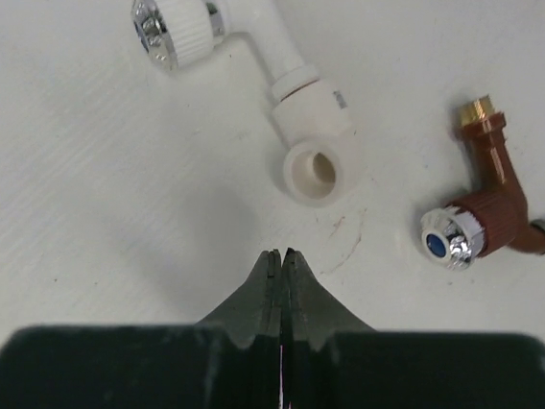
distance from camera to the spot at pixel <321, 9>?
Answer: about 22.4 centimetres
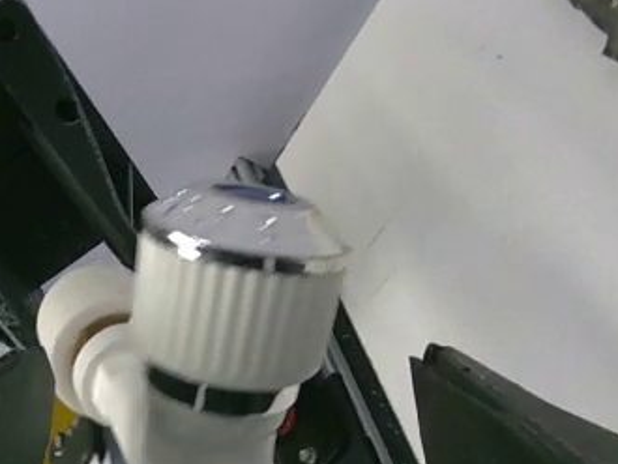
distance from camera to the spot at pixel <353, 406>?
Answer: about 55.2 centimetres
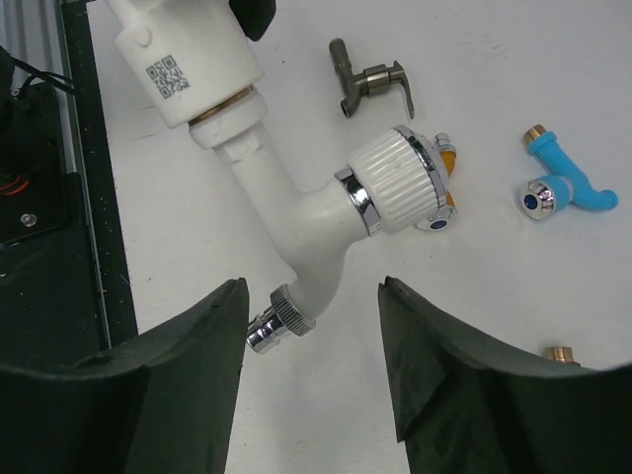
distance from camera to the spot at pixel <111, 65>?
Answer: about 47.0 centimetres
